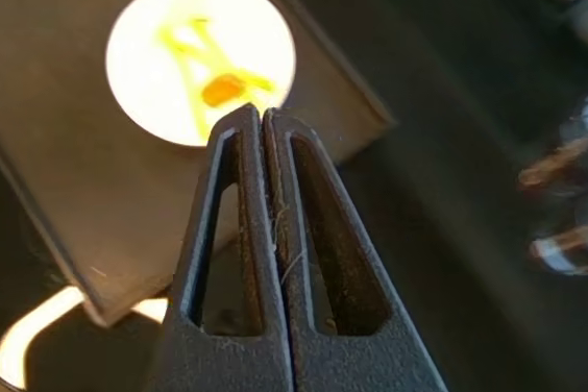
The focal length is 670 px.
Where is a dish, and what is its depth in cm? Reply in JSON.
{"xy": [200, 56], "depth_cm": 47.5}
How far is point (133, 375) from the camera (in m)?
0.433
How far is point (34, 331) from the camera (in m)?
0.443
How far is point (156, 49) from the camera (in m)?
0.471
